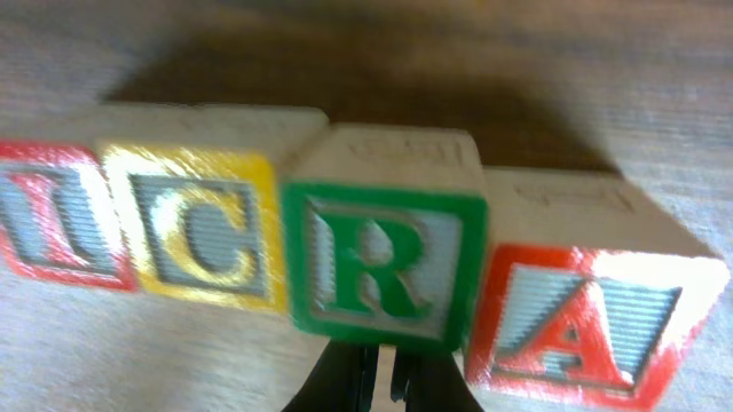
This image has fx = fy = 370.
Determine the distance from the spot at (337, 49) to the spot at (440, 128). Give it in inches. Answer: 1.0 inches
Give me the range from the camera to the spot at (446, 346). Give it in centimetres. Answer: 6.1 centimetres
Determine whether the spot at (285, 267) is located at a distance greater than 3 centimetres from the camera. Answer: yep
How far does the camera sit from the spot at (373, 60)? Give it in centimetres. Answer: 7.4 centimetres
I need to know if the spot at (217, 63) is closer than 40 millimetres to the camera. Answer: nope
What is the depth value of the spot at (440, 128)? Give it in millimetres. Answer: 77 millimetres
